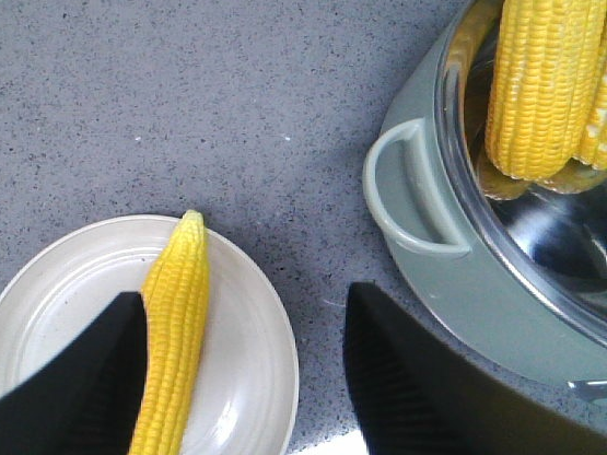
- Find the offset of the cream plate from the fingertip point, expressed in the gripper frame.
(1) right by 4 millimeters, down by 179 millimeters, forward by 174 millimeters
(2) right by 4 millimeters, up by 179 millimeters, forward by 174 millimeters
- (1) right by 4 millimeters, down by 179 millimeters, forward by 174 millimeters
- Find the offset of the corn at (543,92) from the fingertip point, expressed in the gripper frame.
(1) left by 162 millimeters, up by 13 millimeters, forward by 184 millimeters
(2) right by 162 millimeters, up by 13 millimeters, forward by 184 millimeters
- (2) right by 162 millimeters, up by 13 millimeters, forward by 184 millimeters
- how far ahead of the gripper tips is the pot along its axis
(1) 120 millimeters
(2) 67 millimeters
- (1) 120 millimeters
